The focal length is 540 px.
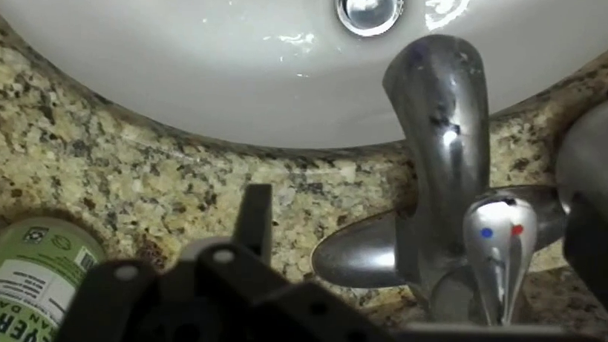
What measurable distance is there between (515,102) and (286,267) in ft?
0.571

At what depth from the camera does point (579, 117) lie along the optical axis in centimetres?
30.4

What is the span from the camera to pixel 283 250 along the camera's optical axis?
34.7 centimetres

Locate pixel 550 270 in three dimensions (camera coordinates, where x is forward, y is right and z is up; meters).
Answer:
(0.359, 0.164, -0.066)

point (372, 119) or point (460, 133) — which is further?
point (372, 119)

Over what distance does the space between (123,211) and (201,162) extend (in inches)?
2.32

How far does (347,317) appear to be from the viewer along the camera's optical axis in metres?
0.091

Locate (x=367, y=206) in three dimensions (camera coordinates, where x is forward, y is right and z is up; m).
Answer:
(0.332, 0.039, -0.022)

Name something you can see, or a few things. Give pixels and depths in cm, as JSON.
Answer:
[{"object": "silver faucet", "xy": [444, 126], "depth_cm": 22.4}, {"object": "faucet handle", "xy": [499, 245], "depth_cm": 19.3}]

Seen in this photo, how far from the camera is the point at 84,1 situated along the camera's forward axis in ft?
0.933

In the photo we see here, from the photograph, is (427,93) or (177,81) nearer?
(427,93)

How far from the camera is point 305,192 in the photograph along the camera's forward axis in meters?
0.327

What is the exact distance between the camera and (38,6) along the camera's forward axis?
0.282 metres

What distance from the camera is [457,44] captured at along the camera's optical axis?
0.718 ft

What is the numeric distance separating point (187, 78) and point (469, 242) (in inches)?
7.26

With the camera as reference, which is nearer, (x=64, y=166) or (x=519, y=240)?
(x=519, y=240)

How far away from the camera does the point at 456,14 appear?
29.9 centimetres

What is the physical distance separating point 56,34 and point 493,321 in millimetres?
254
